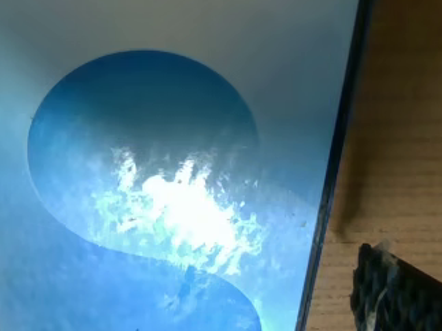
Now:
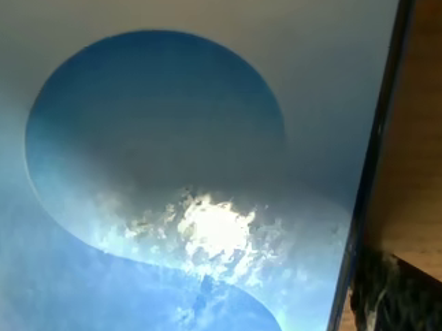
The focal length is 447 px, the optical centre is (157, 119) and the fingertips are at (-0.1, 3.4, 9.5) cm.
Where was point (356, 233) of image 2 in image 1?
[322, 227]
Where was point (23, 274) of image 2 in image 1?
[24, 265]
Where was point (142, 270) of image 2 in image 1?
[132, 261]
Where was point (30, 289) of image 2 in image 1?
[30, 279]
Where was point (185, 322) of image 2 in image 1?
[171, 308]
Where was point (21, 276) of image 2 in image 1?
[22, 268]
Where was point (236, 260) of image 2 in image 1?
[216, 252]
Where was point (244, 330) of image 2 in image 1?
[224, 315]
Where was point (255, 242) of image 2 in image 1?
[233, 235]
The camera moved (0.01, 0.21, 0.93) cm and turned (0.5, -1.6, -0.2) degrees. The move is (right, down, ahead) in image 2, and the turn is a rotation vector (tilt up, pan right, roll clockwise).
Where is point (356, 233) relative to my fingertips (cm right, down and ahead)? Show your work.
Match in image 1: (322, 227)
Lens distortion: small
Without the rotation = (322, 227) rotated by (-0.5, 1.6, 0.2) degrees = (336, 233)
Disparity in x = 336 - 356 = -20 px
Pixels from centre = 336 - 157 = 179 px
Depth = (focal length * move right - pixels from centre * move ahead) / disparity = (447 * 0.01 - 179 * 0.93) / (-20) = (4.47 - 166.47) / (-20) = -162 / (-20) = 8.1 cm
Right of the camera = (x - centre x) * depth / focal length = (356 - 157) * 8.1 / 447 = 3.6 cm
Down from the camera = (y - centre y) * depth / focal length = (233 - 119) * 8.1 / 447 = 2.1 cm
Offset = (right, down, depth) - fingertips = (3.6, 2.1, 8.1) - (-0.1, 3.4, 9.5) = (3.7, -1.3, -1.4) cm
Between the fingers? no
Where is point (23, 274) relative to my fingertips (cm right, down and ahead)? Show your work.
Match in image 1: (24, 265)
Lens distortion: small, but there's too little parallax to triangulate reliably
Depth ~ 8.5 cm
Right of the camera = (x - centre x) * depth / focal length = (23 - 157) * 8.5 / 447 = -2.5 cm
Down from the camera = (y - centre y) * depth / focal length = (274 - 119) * 8.5 / 447 = 2.9 cm
Offset = (right, down, depth) - fingertips = (-2.5, 2.9, 8.5) - (-0.1, 3.4, 9.5) = (-2.4, -0.5, -1.0) cm
Between the fingers? maybe
